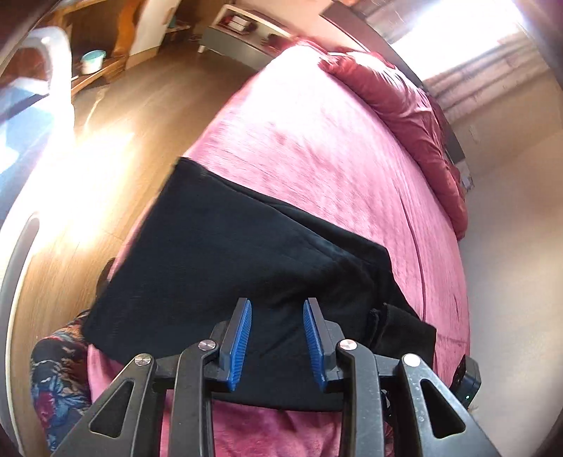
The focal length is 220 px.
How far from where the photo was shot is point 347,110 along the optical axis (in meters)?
0.59

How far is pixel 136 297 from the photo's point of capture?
15.1 cm

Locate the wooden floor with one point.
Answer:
(98, 148)

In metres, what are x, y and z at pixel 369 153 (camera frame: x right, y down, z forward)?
(0.259, -0.259, 0.534)

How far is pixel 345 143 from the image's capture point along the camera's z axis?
45.7 cm

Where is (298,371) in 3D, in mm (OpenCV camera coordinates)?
(22, 136, 207)

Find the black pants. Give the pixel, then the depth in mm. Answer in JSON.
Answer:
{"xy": [225, 253], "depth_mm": 202}

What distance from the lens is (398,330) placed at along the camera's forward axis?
10.87 inches

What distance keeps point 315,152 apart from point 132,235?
329 mm

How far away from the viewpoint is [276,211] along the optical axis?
24.2 centimetres

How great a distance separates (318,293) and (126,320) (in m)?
0.20

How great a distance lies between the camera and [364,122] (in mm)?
638

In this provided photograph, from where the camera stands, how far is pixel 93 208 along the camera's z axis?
48.7 centimetres

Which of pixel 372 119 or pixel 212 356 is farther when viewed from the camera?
pixel 372 119

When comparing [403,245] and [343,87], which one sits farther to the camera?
[343,87]

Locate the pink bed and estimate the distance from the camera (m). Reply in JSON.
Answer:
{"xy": [316, 140], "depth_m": 0.392}

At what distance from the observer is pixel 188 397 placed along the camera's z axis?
0.05 metres

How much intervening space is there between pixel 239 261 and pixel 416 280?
449 millimetres

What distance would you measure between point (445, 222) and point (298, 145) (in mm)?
1157

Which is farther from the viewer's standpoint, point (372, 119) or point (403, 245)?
point (372, 119)
